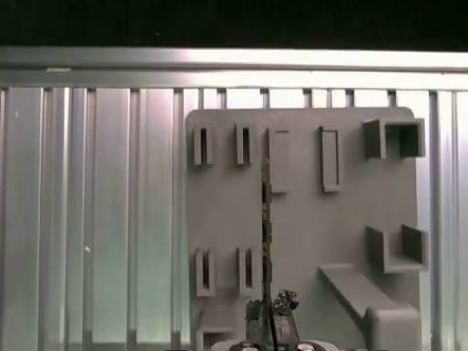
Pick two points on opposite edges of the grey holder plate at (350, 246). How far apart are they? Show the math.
True span ≈ 19.9 cm
Edges: (188, 233), (424, 233)
Span in the image = 424 - 188 = 236 px
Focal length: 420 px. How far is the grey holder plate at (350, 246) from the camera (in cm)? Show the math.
Distance from the camera = focal length · true span / span in the image = 420 · 19.9 / 236 = 35.4 cm
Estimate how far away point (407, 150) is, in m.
0.365
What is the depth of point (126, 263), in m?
0.375
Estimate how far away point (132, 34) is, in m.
1.157
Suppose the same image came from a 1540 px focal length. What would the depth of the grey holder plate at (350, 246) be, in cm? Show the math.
Distance from the camera = focal length · true span / span in the image = 1540 · 19.9 / 236 = 129.9 cm
